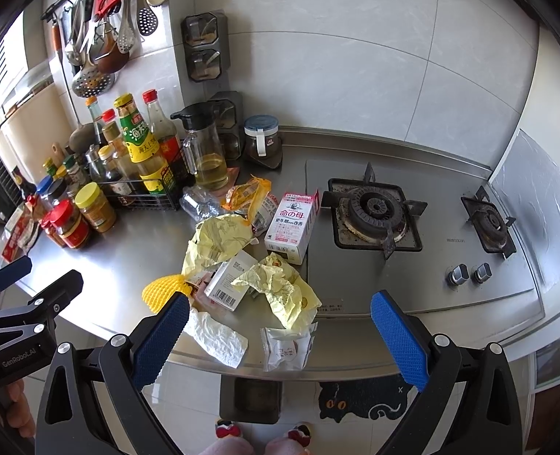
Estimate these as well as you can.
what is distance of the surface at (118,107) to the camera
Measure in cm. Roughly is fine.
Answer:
27 cm
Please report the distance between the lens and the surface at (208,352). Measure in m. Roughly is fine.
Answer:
0.28 m
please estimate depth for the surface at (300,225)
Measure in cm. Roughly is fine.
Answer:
36 cm
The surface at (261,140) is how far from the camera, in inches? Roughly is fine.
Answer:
19 in
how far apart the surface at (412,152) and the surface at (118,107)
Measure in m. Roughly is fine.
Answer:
0.77 m
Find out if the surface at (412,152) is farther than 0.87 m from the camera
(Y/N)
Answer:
N
